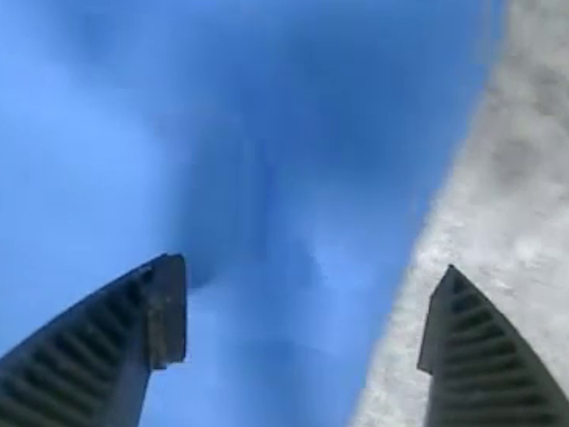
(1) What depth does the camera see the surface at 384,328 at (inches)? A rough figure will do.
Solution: It's 7 inches away.
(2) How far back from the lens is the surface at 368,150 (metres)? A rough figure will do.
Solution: Roughly 0.15 metres.
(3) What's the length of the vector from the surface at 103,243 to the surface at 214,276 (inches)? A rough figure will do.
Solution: About 1 inch apart.
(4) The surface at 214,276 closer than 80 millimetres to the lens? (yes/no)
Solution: no
